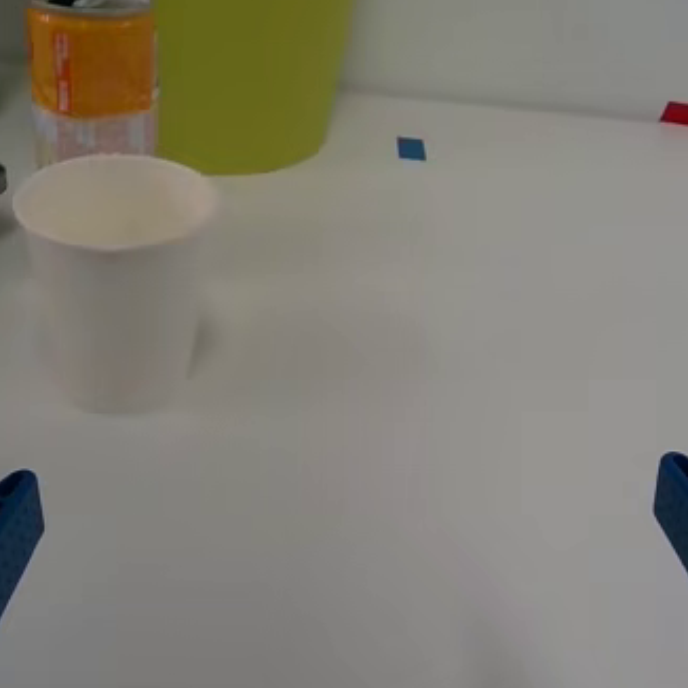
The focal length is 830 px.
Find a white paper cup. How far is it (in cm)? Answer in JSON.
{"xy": [119, 266], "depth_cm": 27.6}
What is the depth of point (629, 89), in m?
0.676
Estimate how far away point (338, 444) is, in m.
0.322
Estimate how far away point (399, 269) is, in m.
0.439
